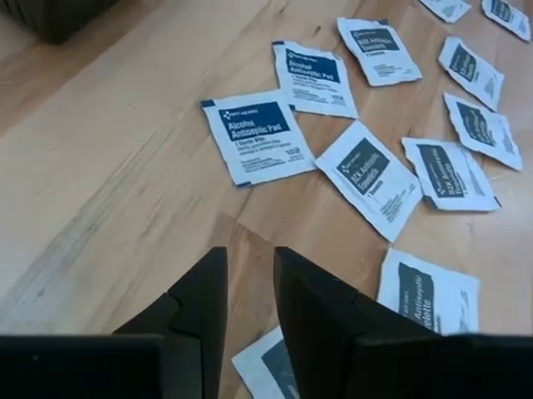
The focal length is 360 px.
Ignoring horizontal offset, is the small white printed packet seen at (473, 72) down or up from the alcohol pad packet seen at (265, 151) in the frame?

Up.

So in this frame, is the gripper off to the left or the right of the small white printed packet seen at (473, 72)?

Left.

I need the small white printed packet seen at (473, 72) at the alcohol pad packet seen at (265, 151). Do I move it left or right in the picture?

Left.

